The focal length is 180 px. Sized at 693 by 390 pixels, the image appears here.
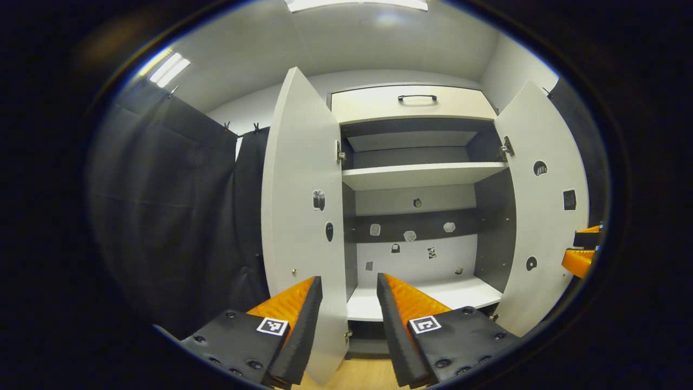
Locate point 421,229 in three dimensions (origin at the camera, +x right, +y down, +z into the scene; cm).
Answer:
(28.6, 14.2, 60.9)

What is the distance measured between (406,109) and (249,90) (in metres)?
2.117

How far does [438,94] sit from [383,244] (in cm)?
63.1

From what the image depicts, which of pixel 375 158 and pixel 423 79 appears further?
pixel 423 79

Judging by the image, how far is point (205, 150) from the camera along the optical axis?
677 millimetres

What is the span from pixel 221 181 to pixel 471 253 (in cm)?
127.9

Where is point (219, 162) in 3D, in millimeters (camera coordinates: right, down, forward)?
(-718, -218, 765)

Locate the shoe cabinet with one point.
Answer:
(417, 175)

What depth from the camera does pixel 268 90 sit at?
1359 millimetres

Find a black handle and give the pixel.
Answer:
(417, 97)

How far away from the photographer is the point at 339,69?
1.302 m

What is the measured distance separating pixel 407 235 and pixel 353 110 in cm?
52.8

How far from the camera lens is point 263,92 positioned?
1.366m

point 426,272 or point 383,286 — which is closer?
point 383,286

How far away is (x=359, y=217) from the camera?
2.181ft

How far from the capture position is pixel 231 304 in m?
0.615

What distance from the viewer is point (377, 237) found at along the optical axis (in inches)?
25.96

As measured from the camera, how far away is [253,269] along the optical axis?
2.497 ft

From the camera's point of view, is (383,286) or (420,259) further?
(420,259)
